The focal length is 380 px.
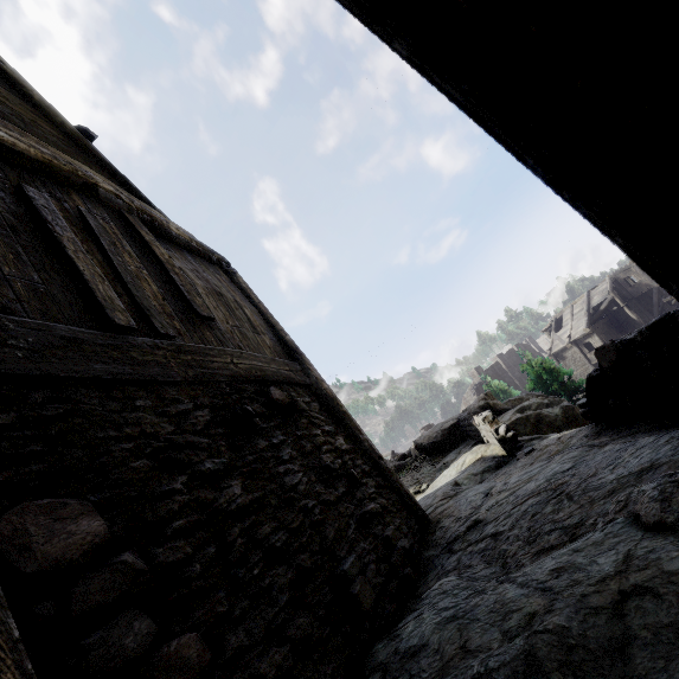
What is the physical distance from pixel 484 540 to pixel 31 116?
6576 millimetres

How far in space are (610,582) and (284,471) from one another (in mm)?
2433

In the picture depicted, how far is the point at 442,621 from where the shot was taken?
2159mm

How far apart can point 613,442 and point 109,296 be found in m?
4.69

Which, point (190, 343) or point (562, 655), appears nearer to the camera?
point (562, 655)

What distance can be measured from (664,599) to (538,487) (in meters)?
2.31

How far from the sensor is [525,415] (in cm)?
1115

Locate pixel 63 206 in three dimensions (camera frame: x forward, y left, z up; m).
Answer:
(3.53, 2.48, 1.19)

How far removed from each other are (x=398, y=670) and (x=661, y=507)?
5.56 ft

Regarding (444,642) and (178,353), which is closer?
(444,642)

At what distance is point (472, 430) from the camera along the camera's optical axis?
34.8 feet

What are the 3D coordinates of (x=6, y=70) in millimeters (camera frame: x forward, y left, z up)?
(4390, 3669, 2961)

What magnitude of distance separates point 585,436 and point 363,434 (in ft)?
9.22

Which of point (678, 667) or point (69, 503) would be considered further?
point (69, 503)

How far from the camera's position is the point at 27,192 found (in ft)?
10.3

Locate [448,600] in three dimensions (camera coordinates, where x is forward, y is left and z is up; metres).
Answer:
(2.43, -0.72, -1.72)

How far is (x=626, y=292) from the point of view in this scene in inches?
1407

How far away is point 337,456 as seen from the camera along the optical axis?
4.48 m

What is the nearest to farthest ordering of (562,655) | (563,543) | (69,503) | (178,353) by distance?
(562,655)
(69,503)
(563,543)
(178,353)

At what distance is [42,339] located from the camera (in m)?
2.17

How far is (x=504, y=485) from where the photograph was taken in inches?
182

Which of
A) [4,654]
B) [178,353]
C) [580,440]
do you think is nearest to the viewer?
[4,654]

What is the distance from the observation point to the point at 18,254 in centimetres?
263
